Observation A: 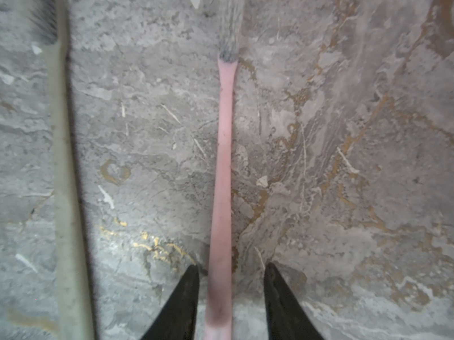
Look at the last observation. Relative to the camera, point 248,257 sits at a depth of 10.4 cm.
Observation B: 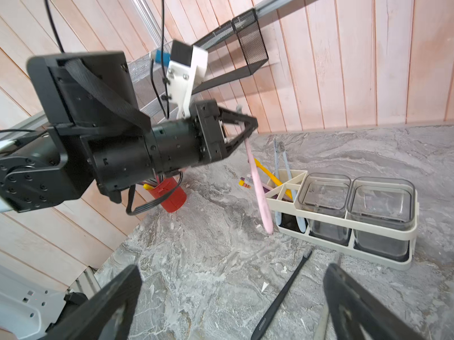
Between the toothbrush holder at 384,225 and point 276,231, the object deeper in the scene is point 276,231.
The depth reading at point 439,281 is 27.0 cm.
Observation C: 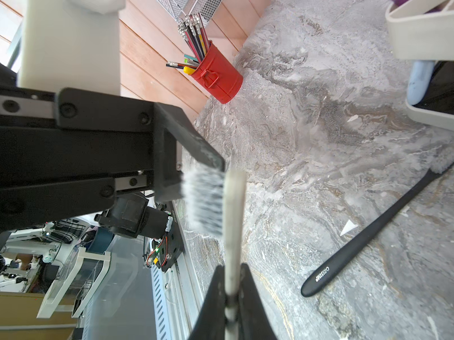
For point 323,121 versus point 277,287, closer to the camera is point 277,287.
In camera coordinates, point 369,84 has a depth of 24.6 cm.
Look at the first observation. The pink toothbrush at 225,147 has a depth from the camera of 9.4 cm.
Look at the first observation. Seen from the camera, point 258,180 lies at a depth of 9.9 cm.
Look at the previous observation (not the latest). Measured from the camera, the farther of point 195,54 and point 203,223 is point 203,223.
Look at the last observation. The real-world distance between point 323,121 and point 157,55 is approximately 56.1 cm.
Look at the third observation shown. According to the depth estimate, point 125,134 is 12.3 cm from the camera.
